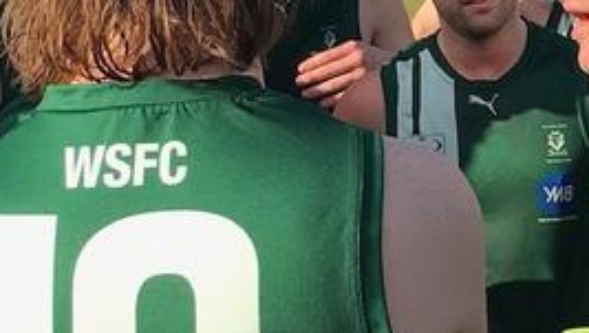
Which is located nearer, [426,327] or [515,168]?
[426,327]

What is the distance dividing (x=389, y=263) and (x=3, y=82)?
1.51 m

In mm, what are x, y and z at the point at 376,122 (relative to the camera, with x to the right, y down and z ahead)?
(217, -118, 3738)

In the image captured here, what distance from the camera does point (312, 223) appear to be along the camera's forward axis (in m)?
1.64

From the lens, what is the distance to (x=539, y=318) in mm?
3489

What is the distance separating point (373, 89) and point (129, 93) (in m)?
2.02

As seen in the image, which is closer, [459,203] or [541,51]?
[459,203]

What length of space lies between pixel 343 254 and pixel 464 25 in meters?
2.17

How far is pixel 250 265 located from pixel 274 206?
0.07m

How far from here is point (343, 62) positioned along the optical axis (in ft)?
11.7

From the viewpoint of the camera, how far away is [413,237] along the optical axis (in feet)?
5.50

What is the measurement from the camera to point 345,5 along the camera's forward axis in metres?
3.98

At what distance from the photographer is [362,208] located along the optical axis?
1651mm

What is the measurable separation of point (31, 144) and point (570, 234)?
205 cm

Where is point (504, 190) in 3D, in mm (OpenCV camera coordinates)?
(522, 60, 3511)

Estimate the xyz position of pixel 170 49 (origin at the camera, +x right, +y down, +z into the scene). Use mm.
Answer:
(-153, -145, 1735)

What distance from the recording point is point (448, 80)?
3.70 meters

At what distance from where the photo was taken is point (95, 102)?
175 centimetres

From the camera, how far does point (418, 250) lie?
5.51 feet

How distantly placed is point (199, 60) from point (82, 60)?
15cm

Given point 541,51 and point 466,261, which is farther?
point 541,51
